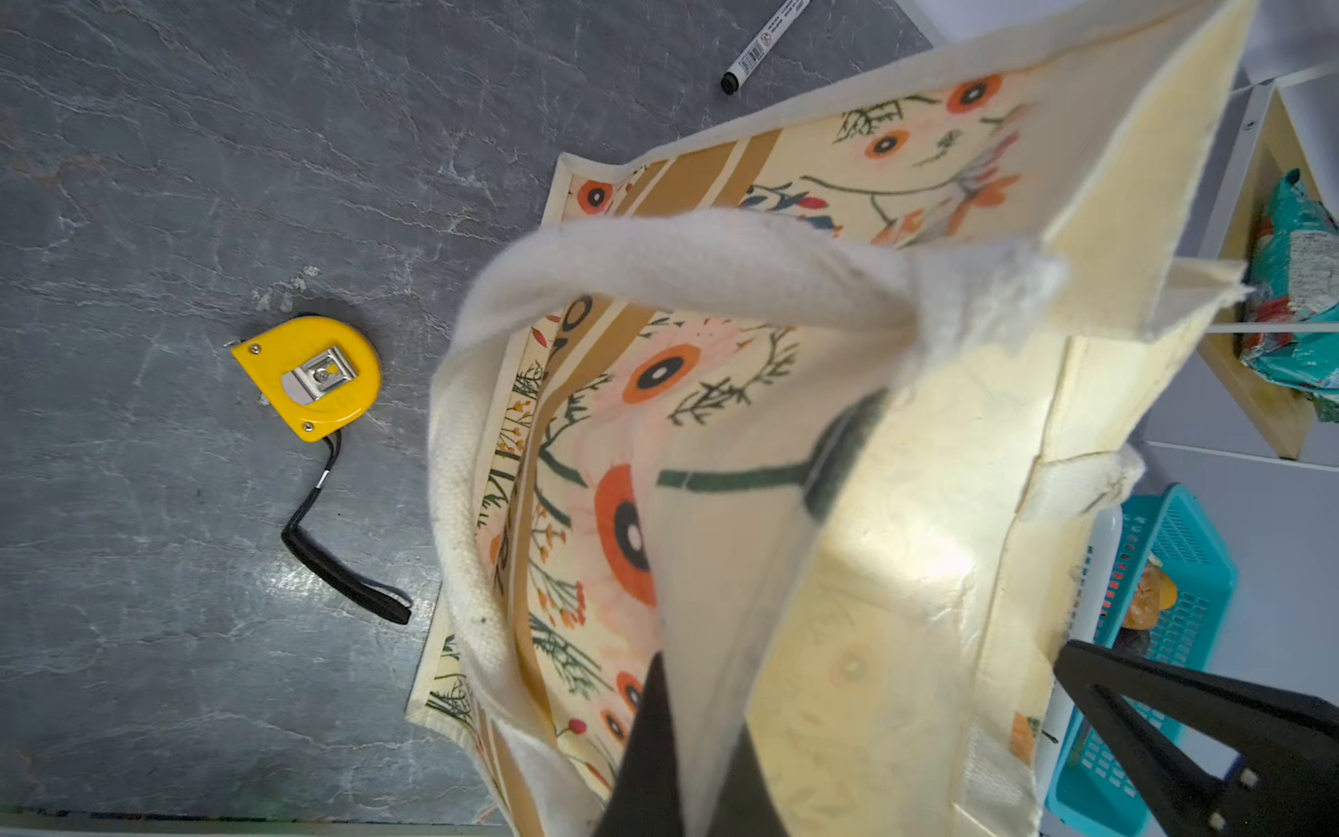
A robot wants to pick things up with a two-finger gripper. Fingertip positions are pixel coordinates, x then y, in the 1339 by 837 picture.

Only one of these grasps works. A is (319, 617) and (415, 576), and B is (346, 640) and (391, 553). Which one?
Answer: B

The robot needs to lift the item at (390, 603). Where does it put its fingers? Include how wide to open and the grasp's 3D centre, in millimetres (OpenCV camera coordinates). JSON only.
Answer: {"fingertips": [[343, 638], [393, 555]], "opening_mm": 54, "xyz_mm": [-193, 107, 294]}

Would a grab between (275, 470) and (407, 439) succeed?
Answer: No

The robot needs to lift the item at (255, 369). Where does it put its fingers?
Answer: [[225, 372], [400, 380]]

